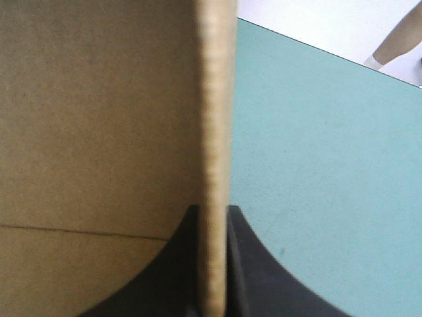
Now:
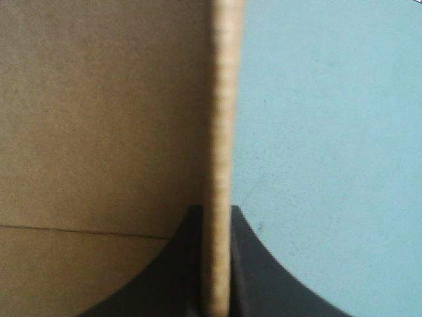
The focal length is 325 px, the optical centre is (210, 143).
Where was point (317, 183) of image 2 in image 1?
[329, 219]
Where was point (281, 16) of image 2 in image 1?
[298, 91]
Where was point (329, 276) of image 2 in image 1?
[342, 299]
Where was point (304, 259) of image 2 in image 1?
[320, 283]
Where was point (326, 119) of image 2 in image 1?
[335, 168]
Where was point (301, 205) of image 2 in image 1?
[316, 236]
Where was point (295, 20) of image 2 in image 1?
[308, 93]
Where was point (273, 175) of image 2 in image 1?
[292, 210]
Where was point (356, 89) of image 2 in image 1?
[359, 146]
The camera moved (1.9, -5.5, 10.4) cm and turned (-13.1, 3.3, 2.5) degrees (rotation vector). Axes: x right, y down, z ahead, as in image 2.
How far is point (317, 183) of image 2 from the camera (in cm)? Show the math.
Same point in image 1: (329, 219)
Lens distortion: small
With the camera's turn undone = (329, 219) rotated by (13.1, -3.3, -2.5) degrees = (307, 138)
Disparity in y = 138 - 183 = -45 px
Pixels from centre = 138 - 143 = -5 px
Depth = (focal length * move down - pixels from centre * move ahead) / disparity = (325 * (-5.5) - (-5) * 10.4) / (-45) = (-1787.5 - (-52)) / (-45) = -1735.5 / (-45) = 38.6 cm
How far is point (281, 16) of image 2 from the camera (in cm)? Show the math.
Same point in image 1: (298, 91)
Lens distortion: small
With the camera's turn undone = (298, 91) rotated by (13.1, -3.3, -2.5) degrees = (279, 8)
Disparity in y = 8 - 16 = -8 px, too small to triangulate
Estimated depth ~ 41.4 cm
